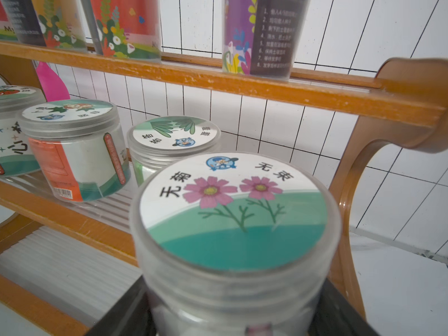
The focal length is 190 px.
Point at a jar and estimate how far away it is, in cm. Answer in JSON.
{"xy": [164, 139], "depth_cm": 15.9}
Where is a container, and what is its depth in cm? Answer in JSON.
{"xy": [235, 222], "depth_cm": 6.3}
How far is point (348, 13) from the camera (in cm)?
30.2
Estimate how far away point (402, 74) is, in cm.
12.6
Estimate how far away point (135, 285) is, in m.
0.08
